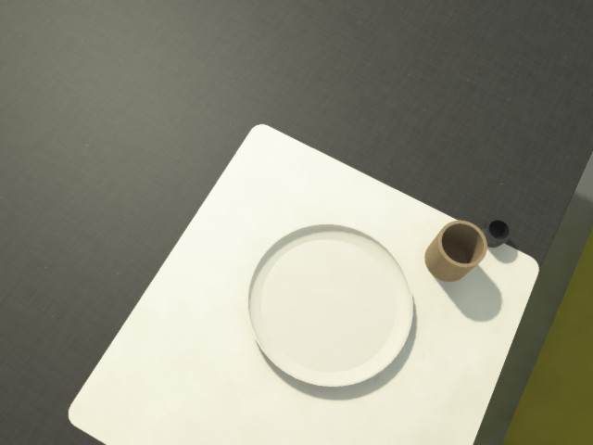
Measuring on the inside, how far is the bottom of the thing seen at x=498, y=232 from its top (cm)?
2 centimetres.

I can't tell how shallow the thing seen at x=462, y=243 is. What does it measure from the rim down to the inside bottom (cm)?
6 centimetres.

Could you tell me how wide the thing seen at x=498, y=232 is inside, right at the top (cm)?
3 centimetres.

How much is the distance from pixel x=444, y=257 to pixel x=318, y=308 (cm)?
17 centimetres.

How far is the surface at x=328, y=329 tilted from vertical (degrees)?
90°.

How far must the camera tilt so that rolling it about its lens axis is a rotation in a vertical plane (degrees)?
68°.

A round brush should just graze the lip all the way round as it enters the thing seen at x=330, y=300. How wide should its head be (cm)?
21 centimetres.

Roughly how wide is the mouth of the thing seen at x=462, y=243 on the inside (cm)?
5 centimetres.

